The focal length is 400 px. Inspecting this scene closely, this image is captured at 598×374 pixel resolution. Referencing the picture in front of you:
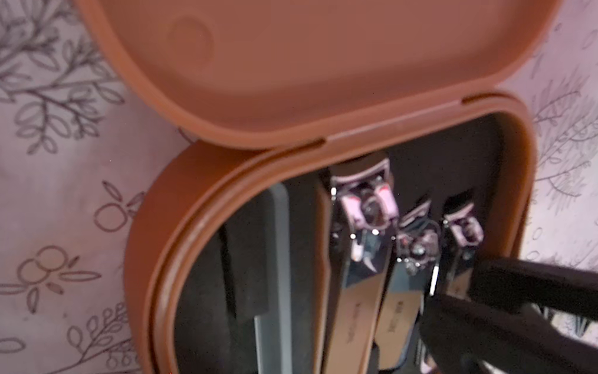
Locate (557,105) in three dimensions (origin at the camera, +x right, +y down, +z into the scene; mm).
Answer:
(84, -25, 149)

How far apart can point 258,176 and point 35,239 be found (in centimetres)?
4.0

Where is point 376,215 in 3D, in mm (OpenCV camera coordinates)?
(16, 6, 88)

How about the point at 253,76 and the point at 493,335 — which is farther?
the point at 493,335

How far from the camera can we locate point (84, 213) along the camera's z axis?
0.07m

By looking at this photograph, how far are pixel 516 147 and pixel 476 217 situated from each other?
2.1cm

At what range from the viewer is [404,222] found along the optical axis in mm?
105

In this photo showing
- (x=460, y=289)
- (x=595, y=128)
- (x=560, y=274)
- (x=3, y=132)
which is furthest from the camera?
(x=595, y=128)

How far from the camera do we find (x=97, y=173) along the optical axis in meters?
0.07

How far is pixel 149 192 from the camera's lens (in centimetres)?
7.0

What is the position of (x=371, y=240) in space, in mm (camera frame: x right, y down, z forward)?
(15, 11, 91)

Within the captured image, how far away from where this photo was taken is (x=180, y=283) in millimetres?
64

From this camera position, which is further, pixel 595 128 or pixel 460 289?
pixel 595 128

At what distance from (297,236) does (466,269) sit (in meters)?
0.07

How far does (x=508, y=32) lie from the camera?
3.89 inches

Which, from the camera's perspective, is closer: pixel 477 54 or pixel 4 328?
pixel 4 328

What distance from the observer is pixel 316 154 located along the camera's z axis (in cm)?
7.2

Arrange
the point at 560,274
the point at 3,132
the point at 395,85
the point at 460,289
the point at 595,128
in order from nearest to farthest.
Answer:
1. the point at 3,132
2. the point at 395,85
3. the point at 560,274
4. the point at 460,289
5. the point at 595,128

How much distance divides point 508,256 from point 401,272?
4.1 centimetres

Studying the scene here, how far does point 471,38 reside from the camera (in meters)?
0.09

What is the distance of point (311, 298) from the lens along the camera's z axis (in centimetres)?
8.9

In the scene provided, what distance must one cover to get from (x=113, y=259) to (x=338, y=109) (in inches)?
1.96
